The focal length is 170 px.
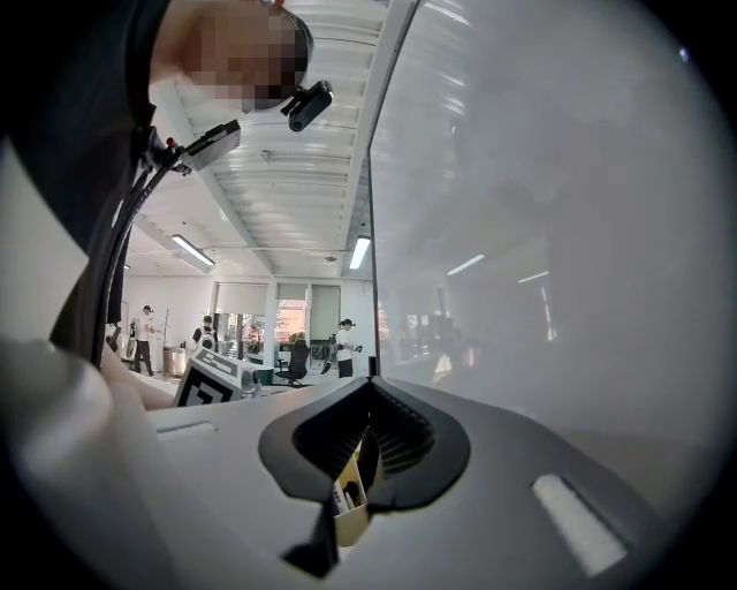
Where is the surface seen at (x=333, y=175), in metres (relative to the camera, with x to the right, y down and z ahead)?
(-0.404, -1.227, 1.615)

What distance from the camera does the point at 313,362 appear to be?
10.858 ft

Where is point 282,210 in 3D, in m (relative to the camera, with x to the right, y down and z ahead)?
(-1.176, -1.082, 2.033)

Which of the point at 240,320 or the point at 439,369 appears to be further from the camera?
the point at 240,320

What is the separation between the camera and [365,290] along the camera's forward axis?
3.849 metres

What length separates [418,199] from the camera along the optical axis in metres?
0.201

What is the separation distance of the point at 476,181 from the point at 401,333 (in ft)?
0.664

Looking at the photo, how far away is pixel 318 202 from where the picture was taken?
1.979 m

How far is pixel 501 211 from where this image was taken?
0.322 ft

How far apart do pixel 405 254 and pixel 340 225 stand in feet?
8.025

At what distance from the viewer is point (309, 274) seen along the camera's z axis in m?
3.674

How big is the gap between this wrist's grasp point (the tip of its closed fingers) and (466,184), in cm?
17.2

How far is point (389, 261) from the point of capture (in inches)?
11.32

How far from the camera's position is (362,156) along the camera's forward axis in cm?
128.1

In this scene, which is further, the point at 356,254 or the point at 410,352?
the point at 356,254

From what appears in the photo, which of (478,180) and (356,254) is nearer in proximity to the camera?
(478,180)

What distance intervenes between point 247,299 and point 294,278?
3.678 ft

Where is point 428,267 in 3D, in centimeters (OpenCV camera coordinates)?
(6.4, -2.7, 18.9)

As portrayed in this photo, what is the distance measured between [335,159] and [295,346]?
3212mm

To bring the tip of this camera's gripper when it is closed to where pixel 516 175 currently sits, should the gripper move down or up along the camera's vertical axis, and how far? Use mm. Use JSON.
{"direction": "up", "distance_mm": 129}

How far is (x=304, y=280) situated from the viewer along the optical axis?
11.655 feet

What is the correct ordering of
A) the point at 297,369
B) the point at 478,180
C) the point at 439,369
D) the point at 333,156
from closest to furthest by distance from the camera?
the point at 478,180 → the point at 439,369 → the point at 333,156 → the point at 297,369

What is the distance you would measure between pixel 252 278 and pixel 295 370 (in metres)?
2.125

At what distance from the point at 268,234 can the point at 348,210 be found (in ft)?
4.897

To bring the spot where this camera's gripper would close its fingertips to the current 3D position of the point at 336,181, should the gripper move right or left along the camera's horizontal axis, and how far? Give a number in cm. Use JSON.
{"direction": "left", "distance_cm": 37.3}

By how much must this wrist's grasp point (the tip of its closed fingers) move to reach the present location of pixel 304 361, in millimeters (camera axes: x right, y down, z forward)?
(-1317, 1312, 3072)

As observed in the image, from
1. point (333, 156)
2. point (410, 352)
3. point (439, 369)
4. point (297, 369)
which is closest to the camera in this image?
point (439, 369)
